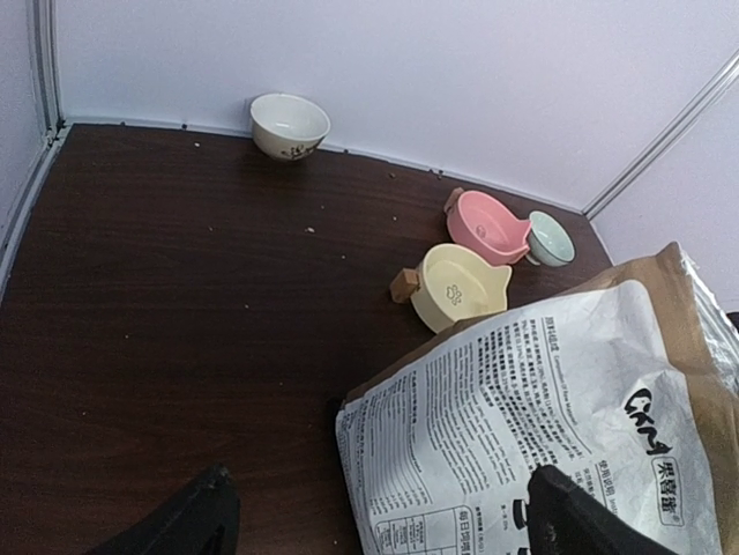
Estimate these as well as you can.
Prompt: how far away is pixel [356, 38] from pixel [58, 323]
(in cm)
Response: Looks like 51.1 cm.

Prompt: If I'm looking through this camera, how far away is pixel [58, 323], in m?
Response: Somewhere near 0.289 m.

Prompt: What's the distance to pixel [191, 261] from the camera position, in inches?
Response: Looks like 15.4 in.

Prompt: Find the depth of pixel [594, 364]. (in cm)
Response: I'd estimate 17.3 cm.

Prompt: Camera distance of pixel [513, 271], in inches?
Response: About 24.6 in.

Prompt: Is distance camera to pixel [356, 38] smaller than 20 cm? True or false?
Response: False.

